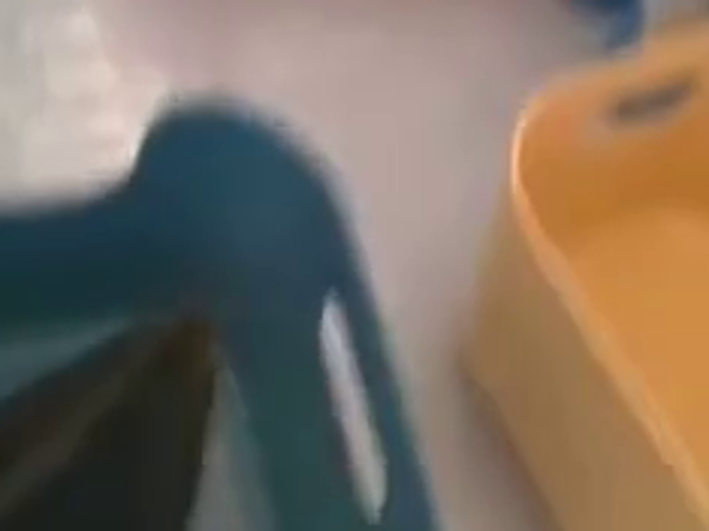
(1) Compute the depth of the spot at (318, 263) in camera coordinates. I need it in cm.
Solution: 29.3
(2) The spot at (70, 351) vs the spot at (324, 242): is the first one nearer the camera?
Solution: No
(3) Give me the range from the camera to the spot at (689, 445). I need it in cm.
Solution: 39.8
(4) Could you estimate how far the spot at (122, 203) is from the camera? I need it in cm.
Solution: 31.2
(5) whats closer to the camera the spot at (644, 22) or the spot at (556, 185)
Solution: spot at (556, 185)
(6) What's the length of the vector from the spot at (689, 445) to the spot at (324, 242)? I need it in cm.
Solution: 20.0
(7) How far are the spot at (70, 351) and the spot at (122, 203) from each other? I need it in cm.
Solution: 7.8
